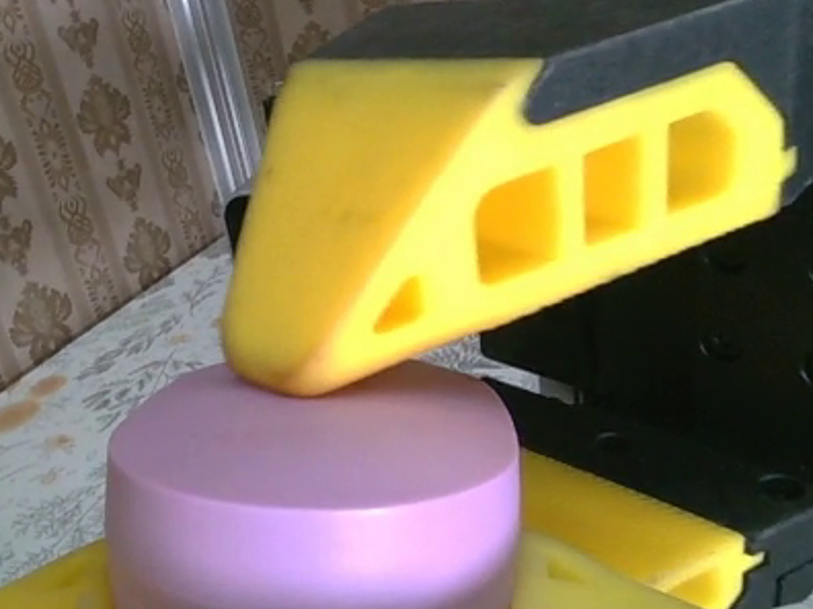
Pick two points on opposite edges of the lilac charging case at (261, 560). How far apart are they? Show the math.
Physical span ≈ 3.5 cm
Opposite edges: (109, 559), (513, 563)
Span in the image = √((513 − 109)² + (563 − 559)²) = 404 px
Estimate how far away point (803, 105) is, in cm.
8.7
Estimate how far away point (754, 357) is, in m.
0.125
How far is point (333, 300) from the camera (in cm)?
7.6
